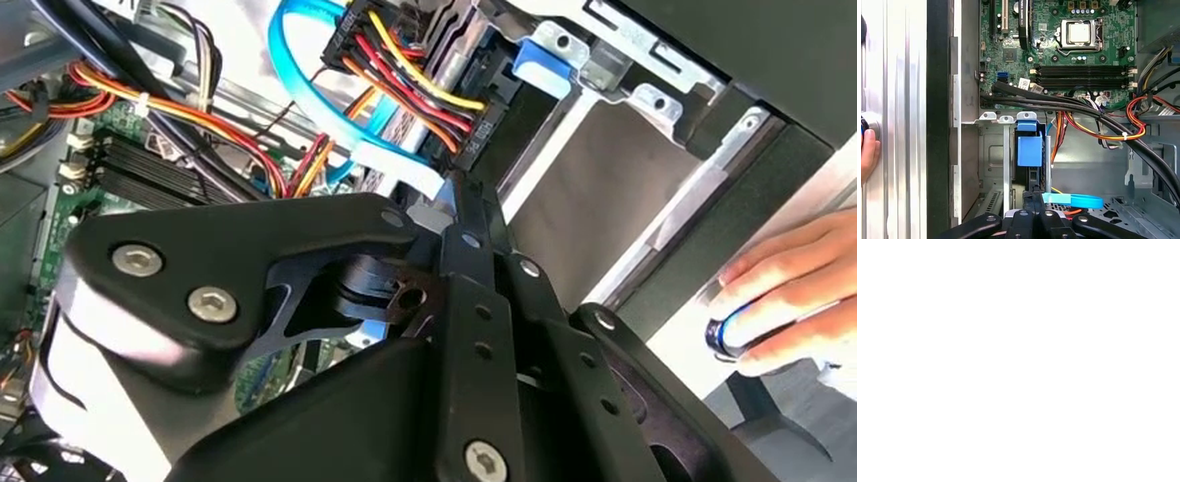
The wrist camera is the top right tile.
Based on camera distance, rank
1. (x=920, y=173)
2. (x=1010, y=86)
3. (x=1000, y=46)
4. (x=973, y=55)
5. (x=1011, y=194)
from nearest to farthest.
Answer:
1. (x=1011, y=194)
2. (x=1010, y=86)
3. (x=973, y=55)
4. (x=1000, y=46)
5. (x=920, y=173)

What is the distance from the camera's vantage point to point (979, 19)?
31.8 centimetres

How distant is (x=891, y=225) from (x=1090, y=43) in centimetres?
45.0

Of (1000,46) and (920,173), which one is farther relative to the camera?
(920,173)

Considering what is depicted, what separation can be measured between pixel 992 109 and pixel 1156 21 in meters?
0.266

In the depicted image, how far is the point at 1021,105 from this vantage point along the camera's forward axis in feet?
0.805

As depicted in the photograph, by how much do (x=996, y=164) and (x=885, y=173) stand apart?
197 mm

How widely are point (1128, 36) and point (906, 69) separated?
1.219ft

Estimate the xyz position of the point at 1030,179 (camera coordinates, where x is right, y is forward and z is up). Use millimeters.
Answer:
(9, 177, -52)

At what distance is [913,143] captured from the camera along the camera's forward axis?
0.337 metres

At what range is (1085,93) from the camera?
0.982ft

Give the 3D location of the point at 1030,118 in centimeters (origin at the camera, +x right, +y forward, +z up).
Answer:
(0.9, 17.1, 0.3)

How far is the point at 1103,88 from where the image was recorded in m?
0.304

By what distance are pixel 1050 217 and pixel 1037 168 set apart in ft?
0.238

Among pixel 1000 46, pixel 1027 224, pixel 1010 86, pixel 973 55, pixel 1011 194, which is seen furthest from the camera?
pixel 1000 46

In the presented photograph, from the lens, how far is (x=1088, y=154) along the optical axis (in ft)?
1.070

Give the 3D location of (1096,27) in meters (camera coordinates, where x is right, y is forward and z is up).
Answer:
(0.119, 0.306, 0.148)

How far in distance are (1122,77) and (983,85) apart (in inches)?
8.57

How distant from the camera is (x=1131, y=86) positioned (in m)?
0.291

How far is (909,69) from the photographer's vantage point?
33.8cm

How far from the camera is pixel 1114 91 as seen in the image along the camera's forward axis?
1.014 ft

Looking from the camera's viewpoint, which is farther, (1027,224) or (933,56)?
(933,56)

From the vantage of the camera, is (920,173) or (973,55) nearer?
(973,55)
